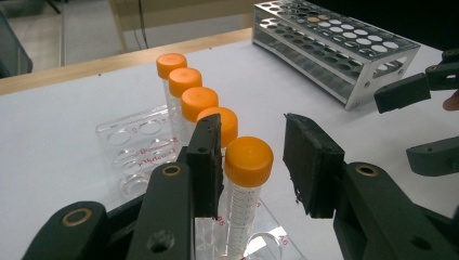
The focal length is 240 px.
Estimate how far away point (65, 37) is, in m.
2.21
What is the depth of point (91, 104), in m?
0.32
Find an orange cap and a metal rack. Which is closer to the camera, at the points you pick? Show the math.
Orange cap: pixel (249, 157), depth ≈ 9.6 cm
Metal rack: pixel (350, 55), depth ≈ 28.8 cm
Comparison: 9.6 < 28.8
Answer: orange cap
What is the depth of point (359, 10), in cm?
112.8
